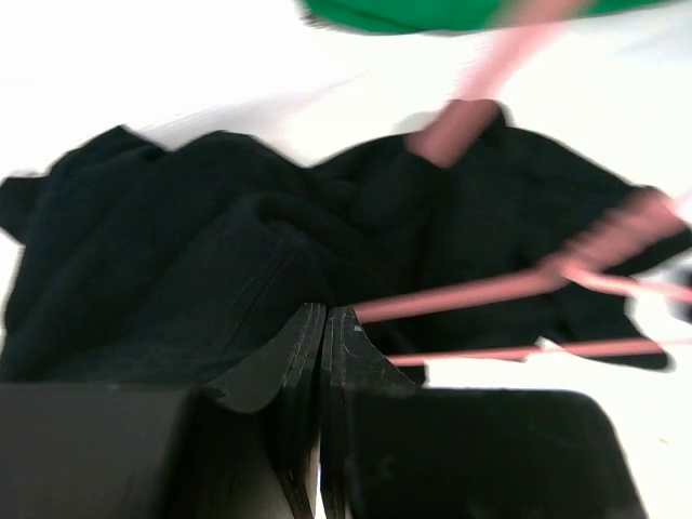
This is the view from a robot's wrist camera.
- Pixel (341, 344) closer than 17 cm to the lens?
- yes
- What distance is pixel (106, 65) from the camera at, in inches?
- about 9.4 in
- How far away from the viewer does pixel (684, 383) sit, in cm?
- about 39.8 cm
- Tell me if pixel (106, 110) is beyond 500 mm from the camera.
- no
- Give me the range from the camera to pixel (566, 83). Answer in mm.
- about 300 mm
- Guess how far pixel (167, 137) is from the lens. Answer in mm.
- about 255 mm
